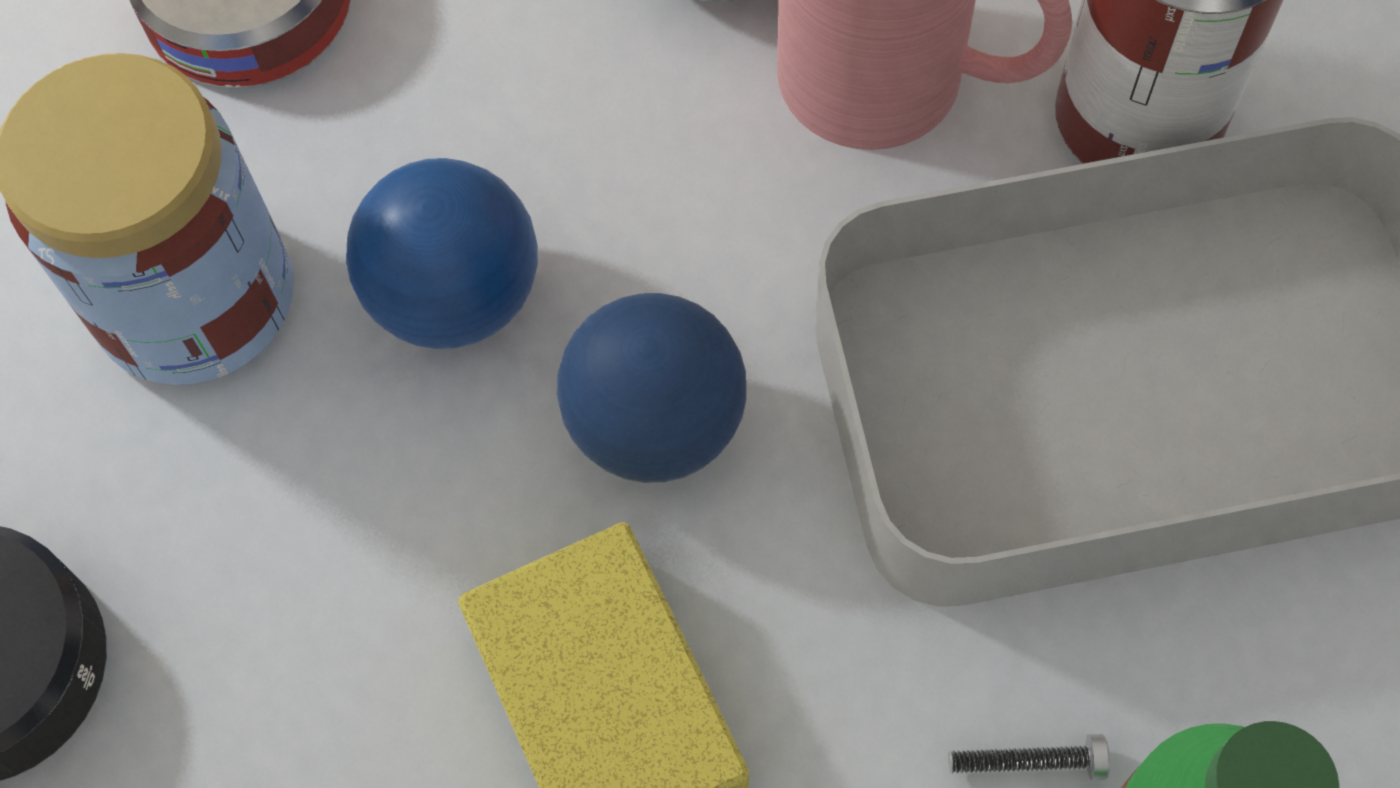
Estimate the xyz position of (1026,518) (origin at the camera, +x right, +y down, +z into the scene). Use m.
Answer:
(0.116, 0.044, 0.674)

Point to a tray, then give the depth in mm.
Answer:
[1120, 360], 698 mm

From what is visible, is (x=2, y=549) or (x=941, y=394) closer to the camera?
(x=2, y=549)

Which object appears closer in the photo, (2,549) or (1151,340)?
(2,549)

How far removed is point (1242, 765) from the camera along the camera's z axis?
0.47 metres

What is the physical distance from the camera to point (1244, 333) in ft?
2.30

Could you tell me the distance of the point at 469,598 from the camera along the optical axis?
635mm

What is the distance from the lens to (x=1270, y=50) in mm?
754

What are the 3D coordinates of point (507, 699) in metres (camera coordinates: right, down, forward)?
(-0.063, 0.100, 0.621)

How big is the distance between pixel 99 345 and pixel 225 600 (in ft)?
0.36

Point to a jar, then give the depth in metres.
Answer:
(145, 217), 0.605 metres

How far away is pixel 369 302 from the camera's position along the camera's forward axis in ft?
2.20

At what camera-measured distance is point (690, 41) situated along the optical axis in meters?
0.76

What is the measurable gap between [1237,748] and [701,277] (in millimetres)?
311

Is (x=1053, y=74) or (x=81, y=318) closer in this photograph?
(x=81, y=318)

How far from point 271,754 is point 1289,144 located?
42.4 centimetres

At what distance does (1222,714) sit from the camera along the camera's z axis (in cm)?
64.7

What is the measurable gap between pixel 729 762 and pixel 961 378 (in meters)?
0.17

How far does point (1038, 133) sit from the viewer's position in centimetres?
74.1
